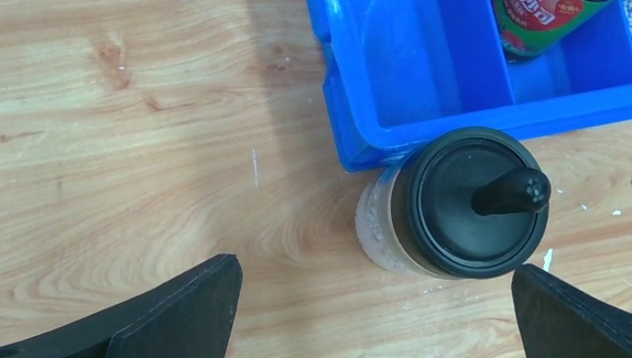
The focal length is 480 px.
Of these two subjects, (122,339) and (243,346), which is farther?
(243,346)

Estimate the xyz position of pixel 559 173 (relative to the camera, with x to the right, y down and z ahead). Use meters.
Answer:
(0.165, -0.004, 0.305)

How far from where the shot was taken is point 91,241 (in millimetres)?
269

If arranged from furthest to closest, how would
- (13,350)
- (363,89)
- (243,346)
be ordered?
1. (243,346)
2. (363,89)
3. (13,350)

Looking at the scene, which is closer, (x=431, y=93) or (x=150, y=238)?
(x=150, y=238)

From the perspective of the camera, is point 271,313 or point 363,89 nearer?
point 363,89

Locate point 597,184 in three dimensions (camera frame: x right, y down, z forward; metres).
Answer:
(0.194, 0.003, 0.306)

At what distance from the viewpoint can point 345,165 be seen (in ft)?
0.927

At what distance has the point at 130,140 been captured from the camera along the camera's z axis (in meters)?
0.279

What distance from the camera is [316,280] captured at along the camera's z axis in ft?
0.911

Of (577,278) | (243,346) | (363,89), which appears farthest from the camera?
(577,278)

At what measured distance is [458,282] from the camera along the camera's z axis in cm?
28.6

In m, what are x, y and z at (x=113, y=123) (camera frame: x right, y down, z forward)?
(-0.110, -0.030, 0.280)

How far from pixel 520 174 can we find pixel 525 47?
0.556 ft

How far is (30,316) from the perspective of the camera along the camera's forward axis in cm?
26.0

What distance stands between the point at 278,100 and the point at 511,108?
13.7 centimetres

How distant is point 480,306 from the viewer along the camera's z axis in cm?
28.5

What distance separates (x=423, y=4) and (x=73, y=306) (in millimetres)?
271

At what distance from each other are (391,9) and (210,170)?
0.151 meters

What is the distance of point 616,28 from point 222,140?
237 mm

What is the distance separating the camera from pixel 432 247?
0.579 feet

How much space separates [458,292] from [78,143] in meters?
0.234

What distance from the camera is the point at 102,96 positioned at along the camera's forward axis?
0.282 metres
